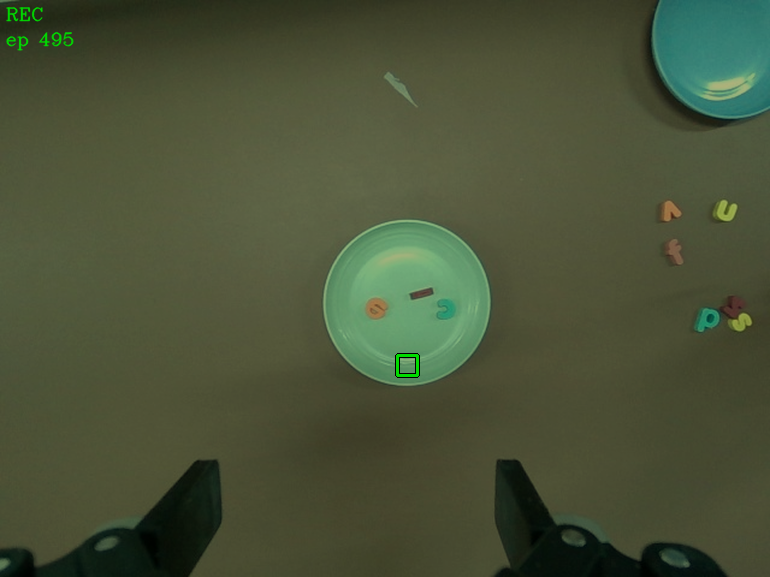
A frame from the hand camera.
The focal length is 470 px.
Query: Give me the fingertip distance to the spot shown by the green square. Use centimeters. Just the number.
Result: 41.2
